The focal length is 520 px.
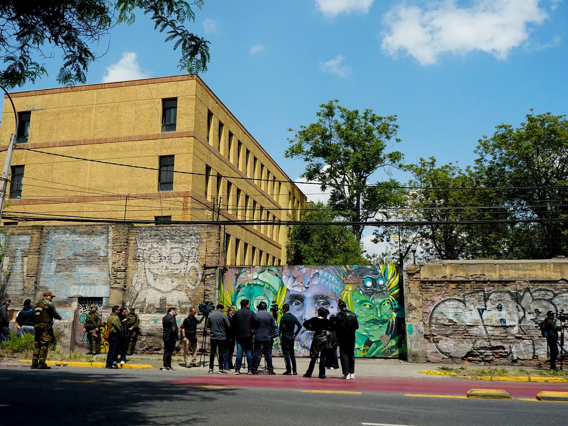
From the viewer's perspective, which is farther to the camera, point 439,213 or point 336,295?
point 439,213

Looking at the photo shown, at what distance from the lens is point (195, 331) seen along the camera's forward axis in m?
16.3

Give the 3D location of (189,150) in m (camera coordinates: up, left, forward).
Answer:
(3.77, 5.68, 30.99)

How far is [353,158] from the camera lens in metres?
42.7

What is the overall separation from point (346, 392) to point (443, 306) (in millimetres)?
10069

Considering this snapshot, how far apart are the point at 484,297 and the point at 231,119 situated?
24.6m

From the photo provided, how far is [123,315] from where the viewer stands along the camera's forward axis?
52.2ft

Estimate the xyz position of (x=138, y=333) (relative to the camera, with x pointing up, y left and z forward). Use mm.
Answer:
(-3947, 4772, 16855)

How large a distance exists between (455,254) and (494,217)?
4.51m

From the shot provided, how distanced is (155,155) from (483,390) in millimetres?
25670

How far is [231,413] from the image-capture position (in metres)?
6.78

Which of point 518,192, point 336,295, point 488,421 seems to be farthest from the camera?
point 518,192

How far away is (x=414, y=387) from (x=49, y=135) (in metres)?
30.0

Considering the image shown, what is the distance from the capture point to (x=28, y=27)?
665 cm

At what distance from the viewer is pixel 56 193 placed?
32.5 metres

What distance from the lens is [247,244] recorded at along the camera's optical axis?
131 ft

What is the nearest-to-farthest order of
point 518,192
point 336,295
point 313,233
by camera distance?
point 336,295
point 518,192
point 313,233

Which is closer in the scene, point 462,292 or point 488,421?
point 488,421

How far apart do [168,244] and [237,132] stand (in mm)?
18139

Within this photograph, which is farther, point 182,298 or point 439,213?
point 439,213

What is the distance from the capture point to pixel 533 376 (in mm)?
14236

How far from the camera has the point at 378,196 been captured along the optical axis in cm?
4308

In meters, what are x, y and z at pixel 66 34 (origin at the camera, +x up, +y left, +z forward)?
(2.43, 2.95, 6.96)
